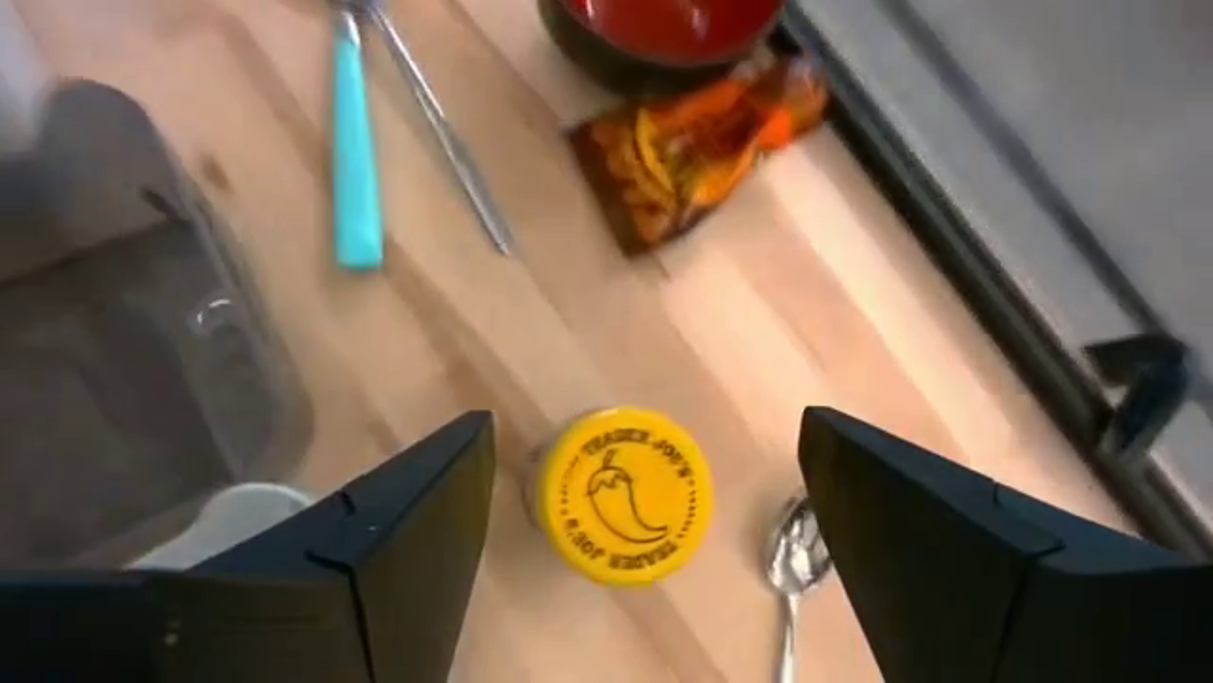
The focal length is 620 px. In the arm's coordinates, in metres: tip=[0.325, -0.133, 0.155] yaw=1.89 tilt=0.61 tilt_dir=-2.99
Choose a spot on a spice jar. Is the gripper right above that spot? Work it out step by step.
Spice jar: pixel (622, 492)
Spot straight below the gripper: (616, 457)
Gap right in the image ~ 0.002 m
Gap up in the image ~ -0.009 m
Image right, in the arm's axes = (cos(yaw), sin(yaw)) = (cos(1.89), sin(1.89)) = (-0.314, 0.949)
Image up, in the arm's axes = (-sin(yaw), cos(yaw)) = (-0.949, -0.314)
Move = gap right * image right + gap up * image up = 0.002 * (-0.314, 0.949) + (-0.009) * (-0.949, -0.314) = (0.008, 0.005) m
New position = tip + move = (0.325, -0.133) + (0.008, 0.005) = (0.333, -0.128) m
Distance to move = sqrt(0.008**2 + 0.005**2) = 0.009 m
Lined up (within 0.02 m)? 0.009 < 0.02, so yes
